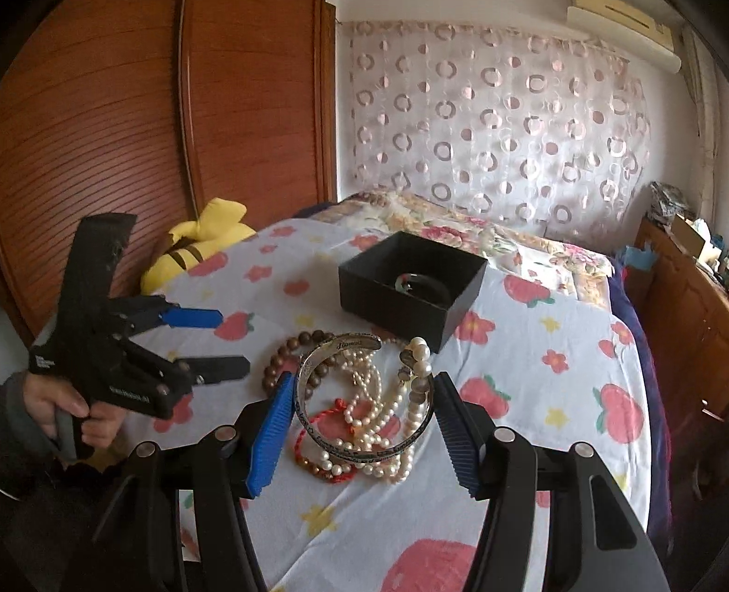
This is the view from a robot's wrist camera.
Query: Has the surface at x=270, y=186 got more than 160 centimeters of space between it and the camera? Return a boolean.
Result: False
Query: Tell me the distance from the viewpoint to the yellow plush toy. Don't guess: give 'null' if it isn't shown.
Result: 69 centimeters
Query: distance from camera to the surface at x=447, y=92?
Result: 158 centimeters
